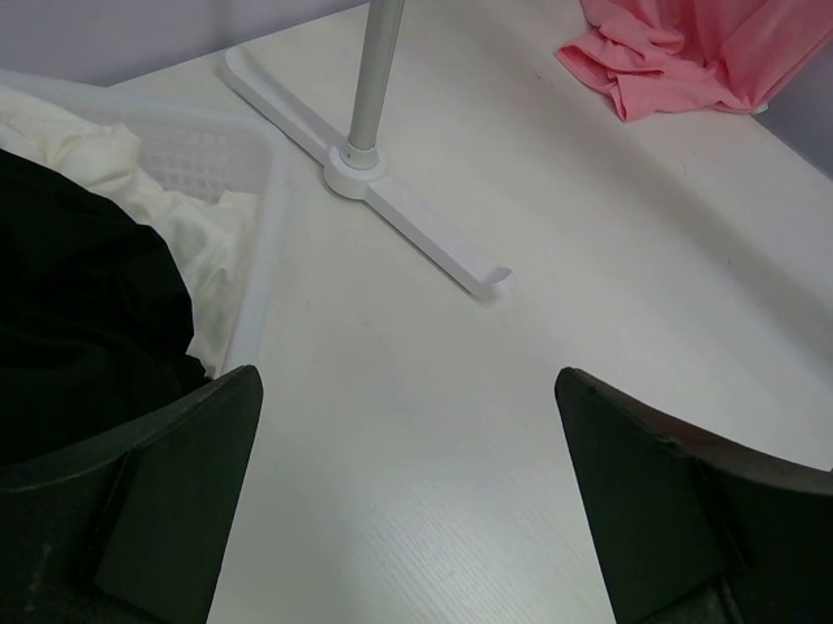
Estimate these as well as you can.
(1) Find the left/right offset of the black garment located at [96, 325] relative to the tips of the gripper. I need it in centimeters. Roughly is fine. Count right as positive.
Solution: -16
(2) Checking alignment with the translucent basket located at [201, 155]: does the arm go left or right?
Solution: left
